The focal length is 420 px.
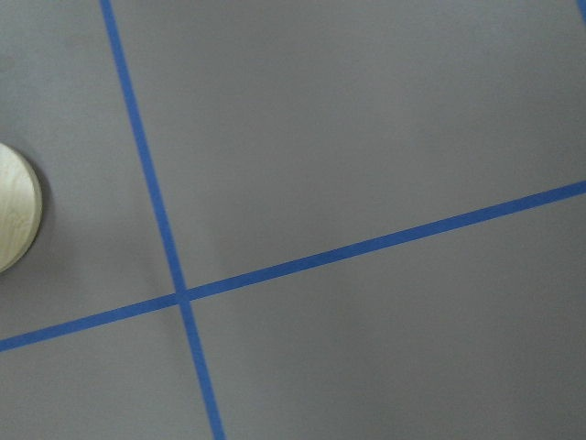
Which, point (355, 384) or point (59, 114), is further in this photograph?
point (59, 114)

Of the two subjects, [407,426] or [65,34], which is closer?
[407,426]

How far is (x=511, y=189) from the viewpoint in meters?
0.345

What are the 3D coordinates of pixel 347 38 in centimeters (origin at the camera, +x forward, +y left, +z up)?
(36.6, -4.7, 15.8)

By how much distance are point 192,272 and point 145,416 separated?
4.96 inches

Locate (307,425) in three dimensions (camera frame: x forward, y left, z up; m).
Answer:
(0.345, -0.011, -0.166)

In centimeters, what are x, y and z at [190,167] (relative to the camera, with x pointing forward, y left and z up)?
(36.8, 8.8, 4.7)

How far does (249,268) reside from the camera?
358mm

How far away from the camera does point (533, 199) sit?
1.126ft

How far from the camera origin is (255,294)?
0.356 meters

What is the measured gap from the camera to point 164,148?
0.371 metres

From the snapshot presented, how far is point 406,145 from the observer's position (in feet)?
1.165

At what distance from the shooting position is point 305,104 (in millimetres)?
365

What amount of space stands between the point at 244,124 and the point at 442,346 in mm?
247

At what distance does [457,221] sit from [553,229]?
2.98 inches

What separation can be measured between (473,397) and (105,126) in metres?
0.384

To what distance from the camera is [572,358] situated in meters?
0.332

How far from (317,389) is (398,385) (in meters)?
0.066

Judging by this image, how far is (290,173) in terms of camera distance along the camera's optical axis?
1.185ft

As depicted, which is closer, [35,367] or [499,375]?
[499,375]

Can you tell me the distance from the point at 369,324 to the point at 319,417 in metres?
0.085
